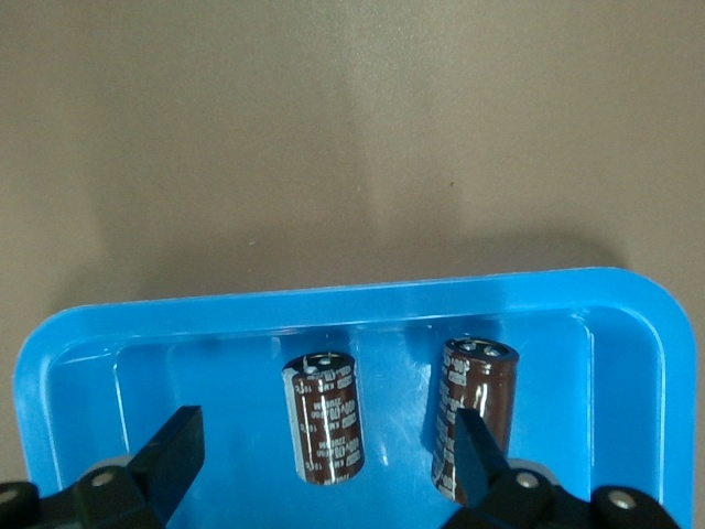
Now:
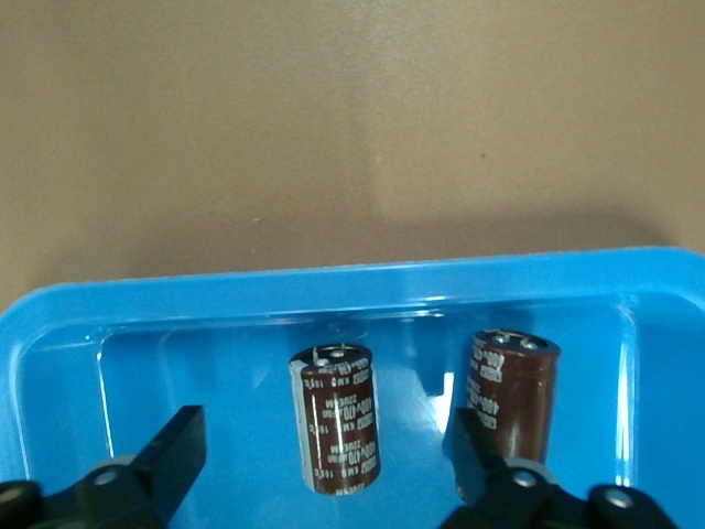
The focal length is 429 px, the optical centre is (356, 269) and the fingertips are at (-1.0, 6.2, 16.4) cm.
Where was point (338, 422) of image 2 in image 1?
[325, 422]
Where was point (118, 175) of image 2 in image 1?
[127, 205]
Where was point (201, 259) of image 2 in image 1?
[203, 279]
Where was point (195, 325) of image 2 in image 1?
[199, 337]
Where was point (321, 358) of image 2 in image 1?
[310, 366]
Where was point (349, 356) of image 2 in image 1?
[335, 364]
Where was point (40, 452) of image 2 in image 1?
[67, 451]
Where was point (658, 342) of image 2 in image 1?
[609, 348]
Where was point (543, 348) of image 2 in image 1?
[504, 355]
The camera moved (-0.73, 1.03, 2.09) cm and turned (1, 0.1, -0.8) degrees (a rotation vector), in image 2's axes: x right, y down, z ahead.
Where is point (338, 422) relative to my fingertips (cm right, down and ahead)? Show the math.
In image 1: (325, 422)
Lens distortion: small
Without the rotation = (325, 422) rotated by (-1, -0.1, 0.8) degrees = (322, 430)
Disparity in x = 322 - 338 = -16 px
Pixels from centre = 322 - 356 = -34 px
Depth = (focal length * move right - pixels from centre * move ahead) / disparity = (429 * (-0.73) - (-34) * 2.09) / (-16) = (-313.17 - (-71.06)) / (-16) = -242.11 / (-16) = 15.1 cm
Right of the camera = (x - centre x) * depth / focal length = (338 - 356) * 15.1 / 429 = -0.6 cm
Down from the camera = (y - centre y) * depth / focal length = (422 - 269) * 15.1 / 429 = 5.4 cm
From the fingertips = (right, down, depth) - fingertips = (-0.6, 5.4, 15.1) - (-1.0, 6.2, 16.4) = (0.4, -0.8, -1.3) cm
Between the fingers? yes
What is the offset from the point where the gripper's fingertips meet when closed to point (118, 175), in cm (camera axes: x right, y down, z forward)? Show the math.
In image 1: (127, 205)
Lens distortion: small
Without the rotation = (127, 205) rotated by (-1, -0.1, 0.8) degrees = (127, 209)
Disparity in y = 209 - 175 = 34 px
Pixels from centre = 209 - 269 = -60 px
Depth = (focal length * move down - pixels from centre * move ahead) / disparity = (429 * 1.03 - (-60) * 2.09) / 34 = (441.87 - (-125.4)) / 34 = 567.27 / 34 = 16.7 cm
Right of the camera = (x - centre x) * depth / focal length = (118 - 356) * 16.7 / 429 = -9.3 cm
Down from the camera = (y - centre y) * depth / focal length = (175 - 269) * 16.7 / 429 = -3.7 cm
From the fingertips = (right, down, depth) - fingertips = (-9.3, -3.7, 16.7) - (-1.0, 6.2, 16.4) = (-8.3, -9.9, 0.3) cm
Between the fingers? no
